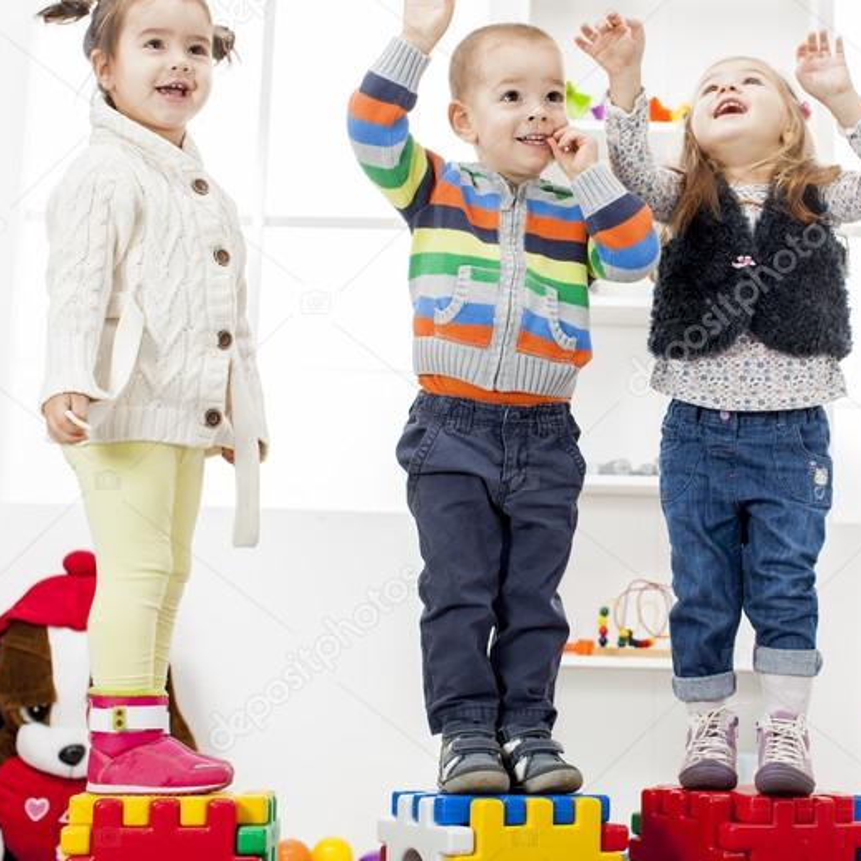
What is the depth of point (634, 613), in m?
3.25
